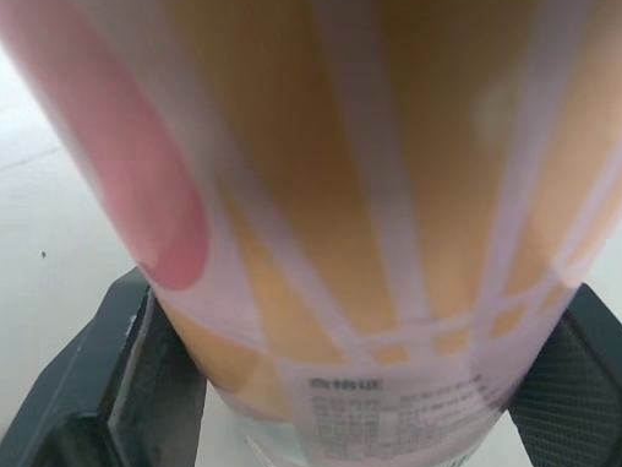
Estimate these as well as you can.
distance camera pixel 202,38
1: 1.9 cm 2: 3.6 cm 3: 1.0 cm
2

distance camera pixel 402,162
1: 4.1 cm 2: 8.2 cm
1

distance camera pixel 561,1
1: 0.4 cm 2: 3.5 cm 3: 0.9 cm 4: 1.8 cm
2

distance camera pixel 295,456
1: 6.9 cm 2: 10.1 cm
1

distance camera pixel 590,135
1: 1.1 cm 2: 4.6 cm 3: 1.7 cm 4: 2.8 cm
2

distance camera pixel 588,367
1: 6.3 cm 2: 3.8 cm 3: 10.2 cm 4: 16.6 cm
1

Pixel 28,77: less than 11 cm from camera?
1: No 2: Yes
2

